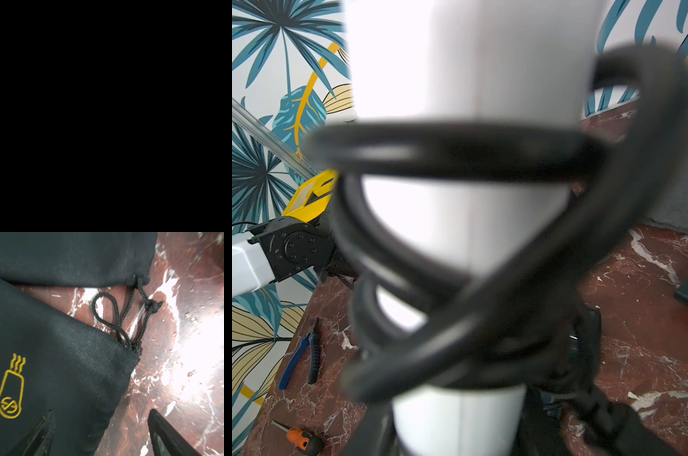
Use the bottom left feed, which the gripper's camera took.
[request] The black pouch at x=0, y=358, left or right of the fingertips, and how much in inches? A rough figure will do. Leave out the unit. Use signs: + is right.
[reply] -4
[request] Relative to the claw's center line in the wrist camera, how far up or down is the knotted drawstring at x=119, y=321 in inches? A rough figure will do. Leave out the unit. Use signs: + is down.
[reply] -2
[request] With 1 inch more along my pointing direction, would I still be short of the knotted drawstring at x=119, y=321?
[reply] yes
